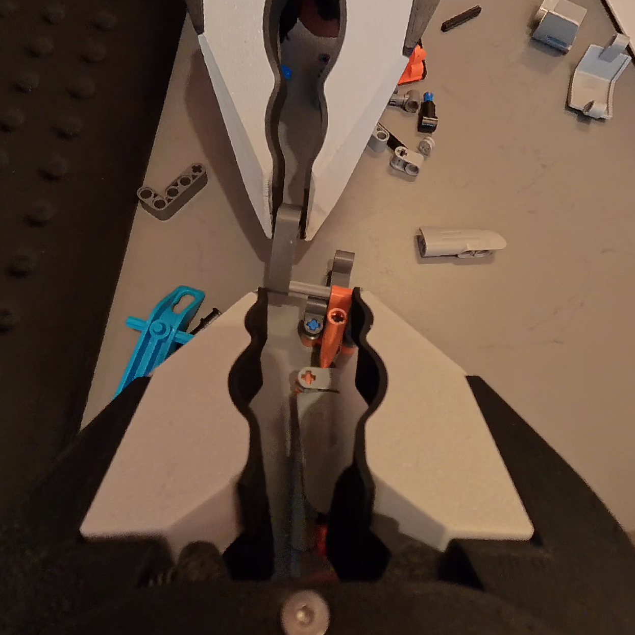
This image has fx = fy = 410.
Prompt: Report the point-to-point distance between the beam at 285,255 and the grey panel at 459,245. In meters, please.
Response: about 0.088 metres

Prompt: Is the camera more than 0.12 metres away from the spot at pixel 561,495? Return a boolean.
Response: false

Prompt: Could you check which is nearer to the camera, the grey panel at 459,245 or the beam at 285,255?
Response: the beam

